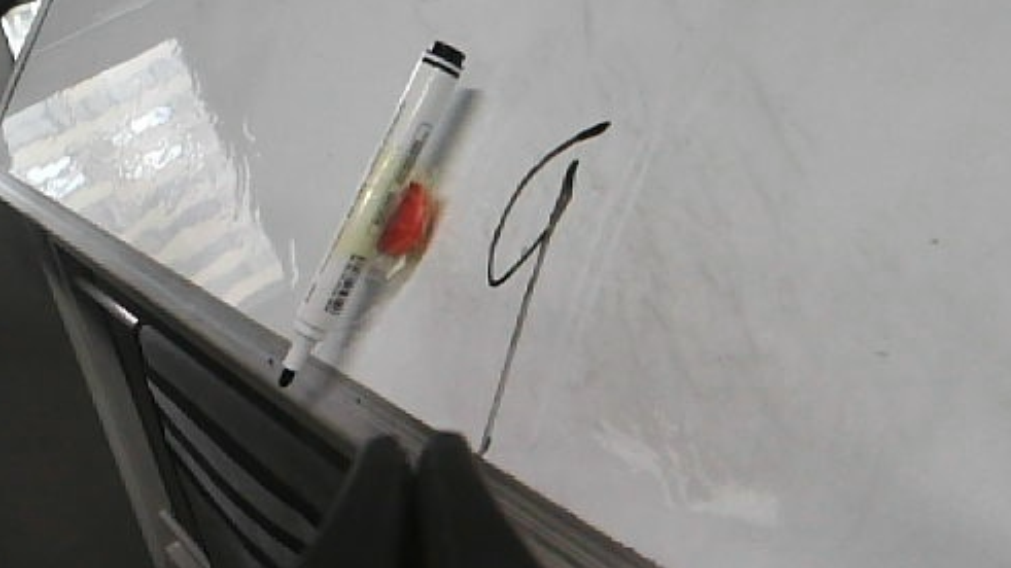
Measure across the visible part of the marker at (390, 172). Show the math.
True size ≈ 13.7 cm
Edges: (287, 386), (451, 47)
Size in pixels = √((451 − 287)² + (386 − 47)²) = 377 px
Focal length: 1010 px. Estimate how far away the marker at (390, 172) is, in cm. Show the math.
Distance = focal length × true size ÷ size in pixels = 1010 × 13.7 ÷ 377 = 36.7 cm
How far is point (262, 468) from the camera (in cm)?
50.4
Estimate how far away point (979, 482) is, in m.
0.205
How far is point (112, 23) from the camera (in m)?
0.714
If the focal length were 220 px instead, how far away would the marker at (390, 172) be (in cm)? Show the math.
Distance = focal length × true size ÷ size in pixels = 220 × 13.7 ÷ 377 = 8.0 cm
